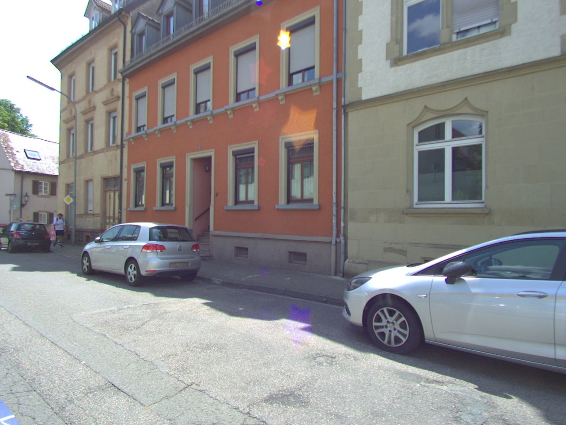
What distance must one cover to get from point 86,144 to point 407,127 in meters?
18.1

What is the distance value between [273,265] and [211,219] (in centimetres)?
459

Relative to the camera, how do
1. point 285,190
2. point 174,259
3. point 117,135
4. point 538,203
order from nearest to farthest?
point 538,203
point 174,259
point 285,190
point 117,135

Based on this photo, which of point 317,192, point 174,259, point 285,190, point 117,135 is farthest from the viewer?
point 117,135

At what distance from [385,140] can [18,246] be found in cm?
1670

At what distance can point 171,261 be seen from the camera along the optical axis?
314 inches

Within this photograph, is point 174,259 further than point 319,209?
No

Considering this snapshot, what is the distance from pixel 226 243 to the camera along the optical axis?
1179 cm

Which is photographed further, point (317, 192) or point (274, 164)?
point (274, 164)

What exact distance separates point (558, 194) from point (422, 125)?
2.80 meters

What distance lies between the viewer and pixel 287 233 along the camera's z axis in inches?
405

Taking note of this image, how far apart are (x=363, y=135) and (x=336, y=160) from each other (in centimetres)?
96

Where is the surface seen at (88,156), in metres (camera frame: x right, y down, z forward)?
(-10.85, -3.04, 18.95)

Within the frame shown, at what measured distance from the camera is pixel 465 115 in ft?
24.9

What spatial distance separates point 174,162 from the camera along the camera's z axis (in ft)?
45.3

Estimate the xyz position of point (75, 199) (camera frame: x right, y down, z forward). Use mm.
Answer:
(-11867, -726, 19453)

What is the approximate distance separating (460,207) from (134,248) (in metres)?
7.03

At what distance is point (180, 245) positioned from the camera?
8.22m

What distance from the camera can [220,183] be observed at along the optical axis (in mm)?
12073

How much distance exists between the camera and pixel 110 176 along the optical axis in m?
17.3

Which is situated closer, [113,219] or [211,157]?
[211,157]

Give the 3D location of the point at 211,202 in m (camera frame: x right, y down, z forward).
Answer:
(-2.53, -0.35, 12.37)

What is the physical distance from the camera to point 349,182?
29.5ft
